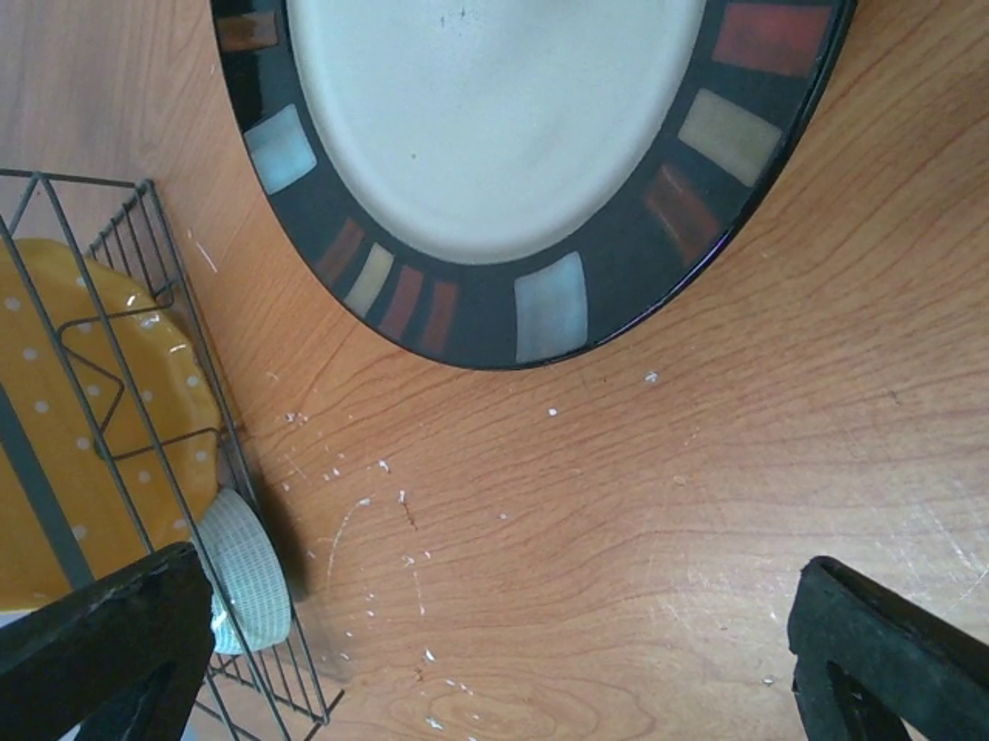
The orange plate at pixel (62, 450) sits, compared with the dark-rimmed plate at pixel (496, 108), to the left in the photo.
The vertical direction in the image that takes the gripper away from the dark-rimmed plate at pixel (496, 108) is down.
